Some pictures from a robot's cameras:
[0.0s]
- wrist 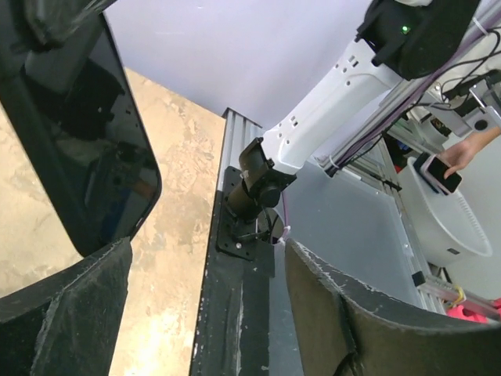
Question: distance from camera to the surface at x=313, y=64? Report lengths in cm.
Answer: 72.7

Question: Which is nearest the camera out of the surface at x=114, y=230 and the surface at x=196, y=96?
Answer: surface at x=114, y=230

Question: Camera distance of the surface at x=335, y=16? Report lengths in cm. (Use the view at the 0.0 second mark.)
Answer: 65.7

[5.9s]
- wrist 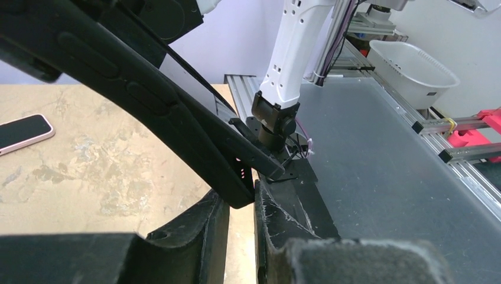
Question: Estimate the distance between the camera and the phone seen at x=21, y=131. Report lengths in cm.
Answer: 49.8

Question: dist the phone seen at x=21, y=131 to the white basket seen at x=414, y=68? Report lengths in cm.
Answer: 134.9

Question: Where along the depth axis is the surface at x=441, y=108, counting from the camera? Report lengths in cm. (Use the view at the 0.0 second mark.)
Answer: 78.9

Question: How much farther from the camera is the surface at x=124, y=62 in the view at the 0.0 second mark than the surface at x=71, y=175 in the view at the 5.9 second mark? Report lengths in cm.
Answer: 26.7

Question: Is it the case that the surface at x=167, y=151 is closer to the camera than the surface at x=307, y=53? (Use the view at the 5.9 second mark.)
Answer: No

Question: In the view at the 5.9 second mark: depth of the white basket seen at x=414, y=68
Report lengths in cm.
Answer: 110.5

